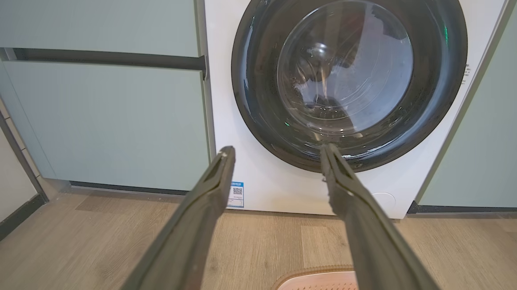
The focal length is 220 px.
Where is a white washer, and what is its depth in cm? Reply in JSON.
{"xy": [307, 6], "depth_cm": 41.6}
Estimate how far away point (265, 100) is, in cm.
50.7
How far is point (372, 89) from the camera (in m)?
0.517
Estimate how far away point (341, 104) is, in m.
0.541
